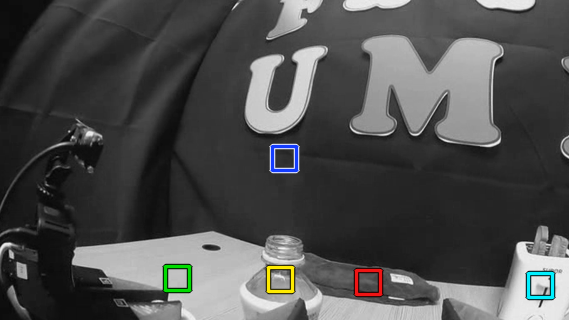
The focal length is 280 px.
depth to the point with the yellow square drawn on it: 17.2 centimetres
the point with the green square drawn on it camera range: 50.6 centimetres
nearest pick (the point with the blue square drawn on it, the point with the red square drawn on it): The point with the red square drawn on it
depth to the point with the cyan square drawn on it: 20.9 centimetres
